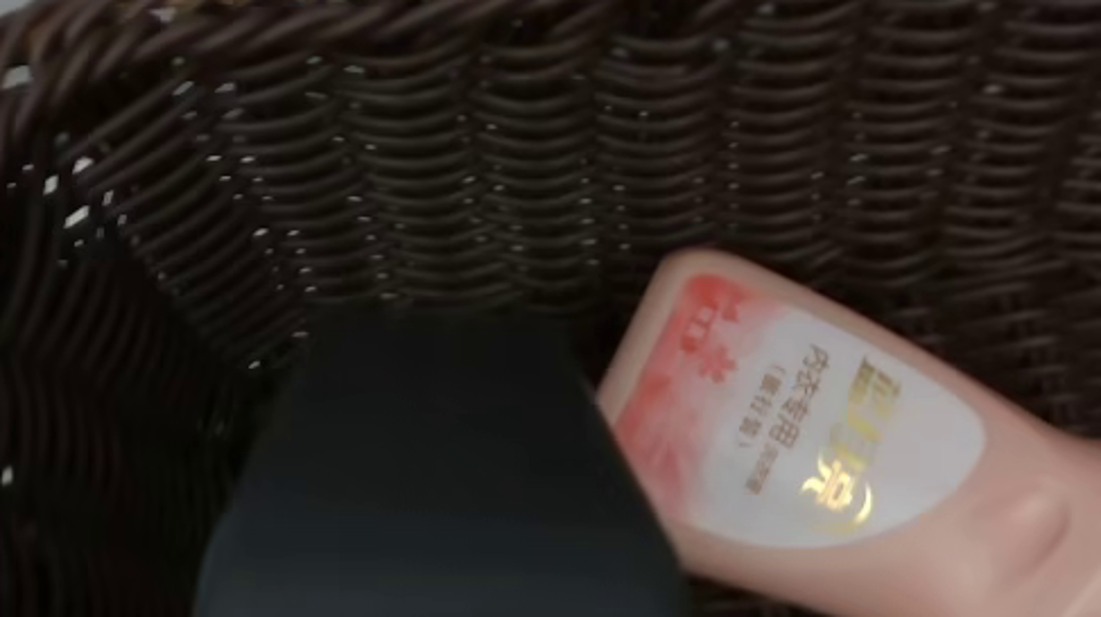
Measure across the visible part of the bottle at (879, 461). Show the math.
Physical span ≈ 4.3 cm
Edges: (806, 607), (932, 357)
Span in pixels = √((932 − 806)² + (607 − 357)²) = 280 px
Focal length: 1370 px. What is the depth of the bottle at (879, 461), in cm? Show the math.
Distance from the camera = focal length × physical span ÷ span in pixels = 1370 × 4.3 ÷ 280 = 21.0 cm
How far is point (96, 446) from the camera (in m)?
0.206
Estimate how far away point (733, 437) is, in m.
0.208
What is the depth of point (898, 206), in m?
0.231
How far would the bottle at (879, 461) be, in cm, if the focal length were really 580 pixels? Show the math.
Distance from the camera = focal length × physical span ÷ span in pixels = 580 × 4.3 ÷ 280 = 8.9 cm
